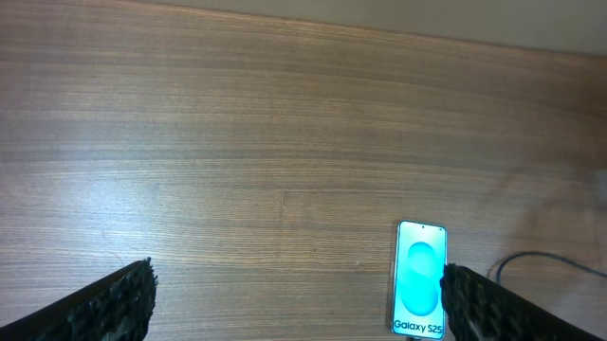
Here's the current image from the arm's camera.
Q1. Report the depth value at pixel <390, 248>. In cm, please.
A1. 42.3 centimetres

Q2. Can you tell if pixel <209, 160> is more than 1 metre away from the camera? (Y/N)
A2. N

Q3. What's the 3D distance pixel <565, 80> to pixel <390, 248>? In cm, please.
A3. 45.6 centimetres

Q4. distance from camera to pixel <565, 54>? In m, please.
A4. 0.558 metres

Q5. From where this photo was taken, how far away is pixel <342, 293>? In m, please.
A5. 0.400 metres

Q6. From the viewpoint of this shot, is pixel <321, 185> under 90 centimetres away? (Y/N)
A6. Y

